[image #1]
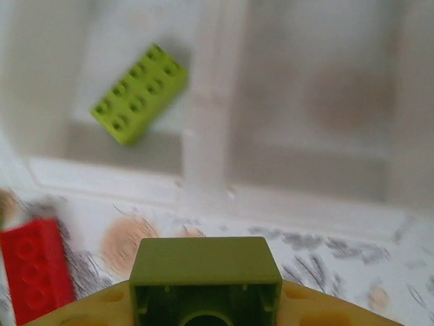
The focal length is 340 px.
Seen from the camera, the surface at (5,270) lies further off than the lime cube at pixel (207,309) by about 14.2 cm.
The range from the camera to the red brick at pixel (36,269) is 21.4 cm.
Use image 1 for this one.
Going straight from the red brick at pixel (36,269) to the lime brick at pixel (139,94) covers 13.3 cm.
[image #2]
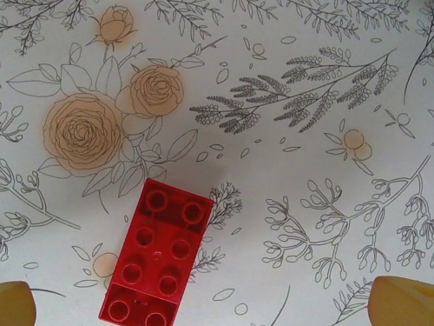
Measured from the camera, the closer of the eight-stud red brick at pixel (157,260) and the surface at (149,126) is the eight-stud red brick at pixel (157,260).
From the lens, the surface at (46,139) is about 16.1 cm away.
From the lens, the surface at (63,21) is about 16.6 cm away.
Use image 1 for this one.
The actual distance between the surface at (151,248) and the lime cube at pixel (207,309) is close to 2.0 cm.
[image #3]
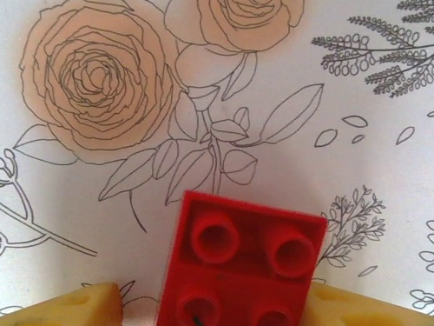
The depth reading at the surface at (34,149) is 8.3 cm.
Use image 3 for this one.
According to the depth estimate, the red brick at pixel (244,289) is 7.3 cm from the camera.
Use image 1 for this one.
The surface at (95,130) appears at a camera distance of 23.8 cm.
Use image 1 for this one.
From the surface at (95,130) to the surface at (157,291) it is 18.6 cm.
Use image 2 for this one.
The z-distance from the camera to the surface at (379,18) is 18.5 cm.
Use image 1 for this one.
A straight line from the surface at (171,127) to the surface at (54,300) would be 13.7 cm long.
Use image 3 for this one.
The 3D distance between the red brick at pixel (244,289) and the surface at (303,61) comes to 5.7 cm.
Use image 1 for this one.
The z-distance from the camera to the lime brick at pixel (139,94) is 21.8 cm.
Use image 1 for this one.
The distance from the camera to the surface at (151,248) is 8.0 cm.
